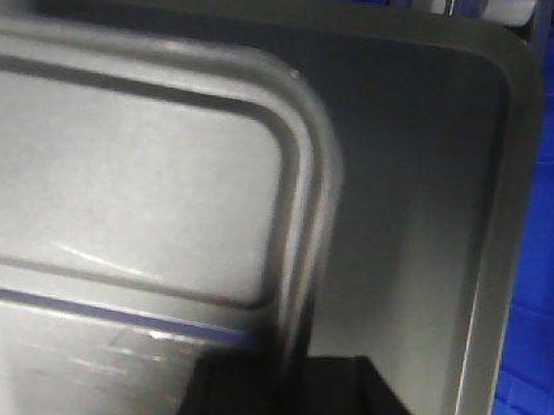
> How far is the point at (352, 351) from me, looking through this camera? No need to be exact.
10 inches
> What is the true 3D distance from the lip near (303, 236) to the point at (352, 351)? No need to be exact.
6 inches
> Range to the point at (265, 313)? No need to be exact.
5 inches
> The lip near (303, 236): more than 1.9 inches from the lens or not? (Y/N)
Y
